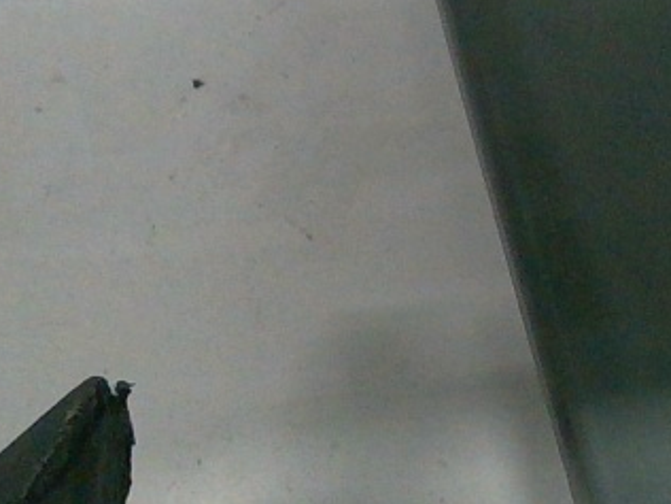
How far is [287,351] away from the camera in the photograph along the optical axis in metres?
0.149

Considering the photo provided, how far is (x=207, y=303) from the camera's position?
154mm

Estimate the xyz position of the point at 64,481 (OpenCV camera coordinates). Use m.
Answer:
(-0.026, 0.022, 0.086)

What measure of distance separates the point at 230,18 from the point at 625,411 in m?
0.120

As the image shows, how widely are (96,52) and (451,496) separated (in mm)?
121

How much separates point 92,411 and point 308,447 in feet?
0.176

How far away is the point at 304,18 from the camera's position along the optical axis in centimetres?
19.2

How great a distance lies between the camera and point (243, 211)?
6.48 inches

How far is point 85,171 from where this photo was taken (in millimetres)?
171

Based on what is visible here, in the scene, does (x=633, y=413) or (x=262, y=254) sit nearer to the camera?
(x=633, y=413)

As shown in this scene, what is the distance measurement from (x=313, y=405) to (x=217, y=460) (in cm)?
1.7

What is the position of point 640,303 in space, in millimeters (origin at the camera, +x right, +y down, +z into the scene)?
(53, 9, 146)

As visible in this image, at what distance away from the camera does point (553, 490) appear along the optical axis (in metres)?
0.133

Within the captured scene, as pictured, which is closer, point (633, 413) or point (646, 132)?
point (633, 413)

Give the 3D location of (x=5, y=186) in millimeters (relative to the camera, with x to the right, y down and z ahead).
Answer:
(-65, -13, 170)

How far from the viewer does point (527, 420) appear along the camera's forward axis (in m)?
0.139

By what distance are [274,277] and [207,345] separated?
1.7cm

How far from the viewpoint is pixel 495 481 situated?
0.135 m

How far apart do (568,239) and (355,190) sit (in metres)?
0.042

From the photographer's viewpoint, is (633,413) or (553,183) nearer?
(633,413)

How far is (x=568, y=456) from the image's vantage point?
0.133 metres
